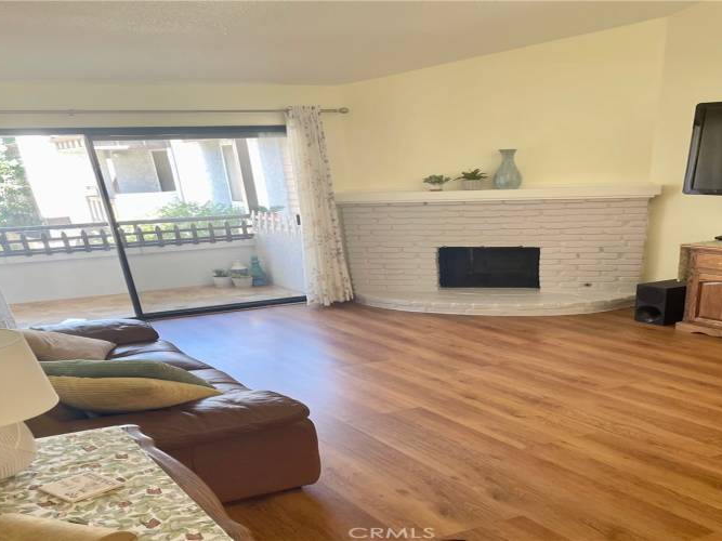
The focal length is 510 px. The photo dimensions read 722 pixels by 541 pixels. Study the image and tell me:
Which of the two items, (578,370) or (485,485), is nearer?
(485,485)

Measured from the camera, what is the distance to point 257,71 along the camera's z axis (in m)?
4.64

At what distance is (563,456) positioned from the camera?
2.37m

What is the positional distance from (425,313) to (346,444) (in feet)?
8.29

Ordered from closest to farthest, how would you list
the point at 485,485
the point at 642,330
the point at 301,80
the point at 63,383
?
the point at 63,383, the point at 485,485, the point at 642,330, the point at 301,80

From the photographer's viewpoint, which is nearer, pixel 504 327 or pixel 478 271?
pixel 504 327

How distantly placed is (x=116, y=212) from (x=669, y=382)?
193 inches

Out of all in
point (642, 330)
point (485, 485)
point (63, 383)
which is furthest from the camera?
point (642, 330)

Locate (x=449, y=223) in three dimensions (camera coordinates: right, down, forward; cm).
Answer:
(88, -47, 512)

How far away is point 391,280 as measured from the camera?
5514mm

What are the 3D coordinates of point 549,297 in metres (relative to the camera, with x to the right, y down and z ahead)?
(1.75, 0.25, 4.78)

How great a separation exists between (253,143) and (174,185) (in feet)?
3.16

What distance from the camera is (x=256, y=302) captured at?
5642 millimetres

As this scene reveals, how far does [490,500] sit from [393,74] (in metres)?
4.33

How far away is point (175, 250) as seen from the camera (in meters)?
5.61

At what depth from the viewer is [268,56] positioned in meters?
4.11

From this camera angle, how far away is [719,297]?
148 inches

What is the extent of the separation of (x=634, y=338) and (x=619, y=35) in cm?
251

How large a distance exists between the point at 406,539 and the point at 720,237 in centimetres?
338

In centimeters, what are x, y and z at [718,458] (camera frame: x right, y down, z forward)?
(159, 84, 230)

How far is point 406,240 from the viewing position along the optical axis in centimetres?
534

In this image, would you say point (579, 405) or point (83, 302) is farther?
point (83, 302)

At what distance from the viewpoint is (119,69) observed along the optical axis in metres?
4.16
